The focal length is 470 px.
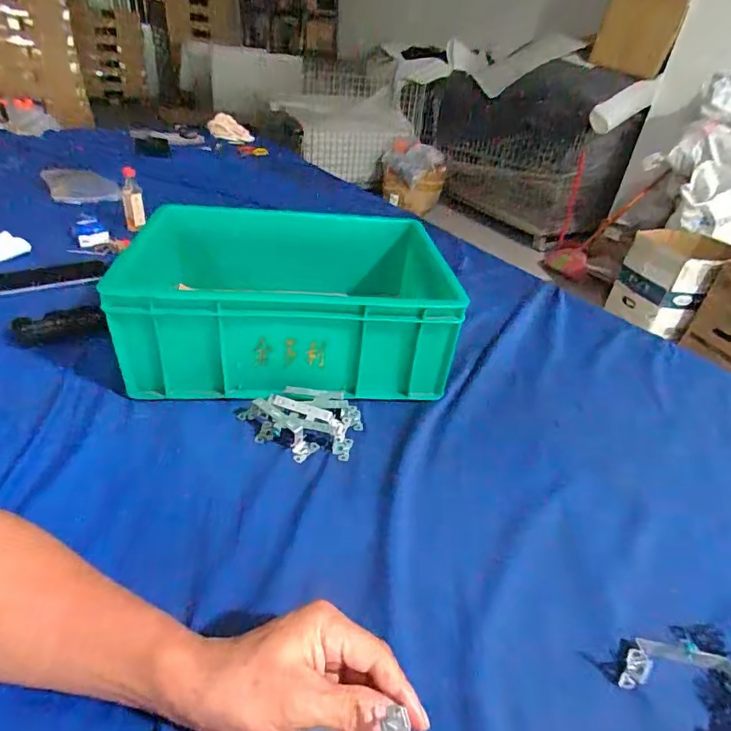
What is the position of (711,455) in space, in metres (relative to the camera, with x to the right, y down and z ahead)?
(0.430, 0.111, 0.579)

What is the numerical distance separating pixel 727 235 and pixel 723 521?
2063 mm

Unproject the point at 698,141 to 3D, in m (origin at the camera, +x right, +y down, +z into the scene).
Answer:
(1.547, -1.038, 2.168)

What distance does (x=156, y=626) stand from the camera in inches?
11.78

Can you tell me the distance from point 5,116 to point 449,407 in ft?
5.69

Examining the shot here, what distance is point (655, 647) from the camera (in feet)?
1.20

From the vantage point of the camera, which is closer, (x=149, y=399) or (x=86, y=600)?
(x=86, y=600)

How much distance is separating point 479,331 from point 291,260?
0.33 metres

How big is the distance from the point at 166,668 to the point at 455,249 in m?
0.94

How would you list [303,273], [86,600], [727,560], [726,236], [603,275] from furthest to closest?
[603,275] → [726,236] → [303,273] → [727,560] → [86,600]

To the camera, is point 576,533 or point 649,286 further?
point 649,286

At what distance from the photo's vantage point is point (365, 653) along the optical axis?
284 millimetres

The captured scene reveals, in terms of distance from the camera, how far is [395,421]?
583mm

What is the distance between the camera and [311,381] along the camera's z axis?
0.57 metres

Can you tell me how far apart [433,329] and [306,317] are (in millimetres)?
148

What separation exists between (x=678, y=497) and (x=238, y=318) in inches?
21.21

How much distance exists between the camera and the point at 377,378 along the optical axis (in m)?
0.58

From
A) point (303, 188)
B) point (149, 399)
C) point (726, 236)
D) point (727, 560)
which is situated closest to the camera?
point (727, 560)

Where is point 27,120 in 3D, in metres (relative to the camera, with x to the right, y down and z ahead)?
(-1.052, -0.765, 1.456)

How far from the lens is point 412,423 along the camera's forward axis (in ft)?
1.92

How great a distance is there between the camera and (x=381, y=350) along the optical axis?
55.6 centimetres

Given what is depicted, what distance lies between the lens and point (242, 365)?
0.54 meters

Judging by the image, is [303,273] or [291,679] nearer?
[291,679]
